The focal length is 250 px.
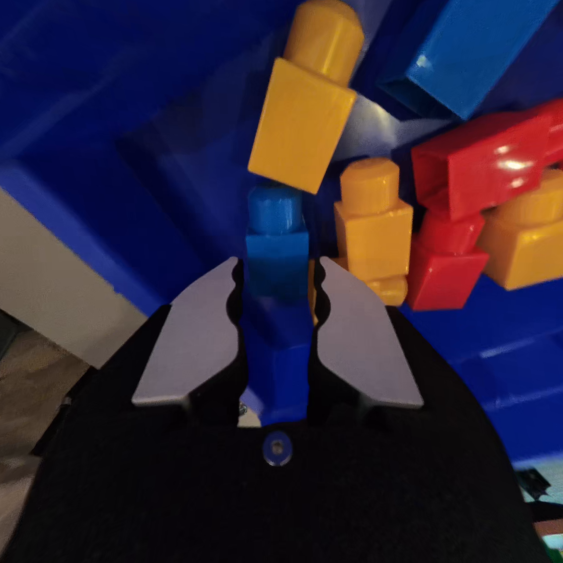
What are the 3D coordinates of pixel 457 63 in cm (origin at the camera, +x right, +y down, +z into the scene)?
(6.0, -7.4, 8.3)

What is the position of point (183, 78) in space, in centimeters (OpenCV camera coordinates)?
(-3.8, -8.0, 9.5)

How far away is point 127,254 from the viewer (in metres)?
0.111

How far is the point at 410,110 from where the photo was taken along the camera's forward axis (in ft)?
0.381

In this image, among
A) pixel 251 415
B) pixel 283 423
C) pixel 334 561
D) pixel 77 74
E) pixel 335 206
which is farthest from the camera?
pixel 251 415

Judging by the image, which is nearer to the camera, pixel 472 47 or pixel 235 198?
pixel 472 47

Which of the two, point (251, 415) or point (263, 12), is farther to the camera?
point (251, 415)

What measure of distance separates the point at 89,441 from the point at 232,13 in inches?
4.69

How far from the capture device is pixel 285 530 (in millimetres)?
40

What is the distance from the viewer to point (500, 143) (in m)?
0.098

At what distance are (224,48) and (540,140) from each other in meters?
0.128

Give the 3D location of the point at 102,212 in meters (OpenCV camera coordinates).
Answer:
(-0.078, -0.030, 0.106)

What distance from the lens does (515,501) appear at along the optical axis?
4.7cm

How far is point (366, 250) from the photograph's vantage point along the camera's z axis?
0.125 m

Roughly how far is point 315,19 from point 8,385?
2.149 meters

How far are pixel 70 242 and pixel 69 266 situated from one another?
8.4cm

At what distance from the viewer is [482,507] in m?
0.045

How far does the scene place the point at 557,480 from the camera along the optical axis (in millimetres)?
1519

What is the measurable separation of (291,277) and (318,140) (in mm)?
66

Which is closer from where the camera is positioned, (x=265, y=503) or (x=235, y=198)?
(x=265, y=503)

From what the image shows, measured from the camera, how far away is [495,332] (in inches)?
6.03

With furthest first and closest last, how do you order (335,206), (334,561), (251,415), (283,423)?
(251,415)
(283,423)
(335,206)
(334,561)

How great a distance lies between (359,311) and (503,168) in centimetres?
8.9
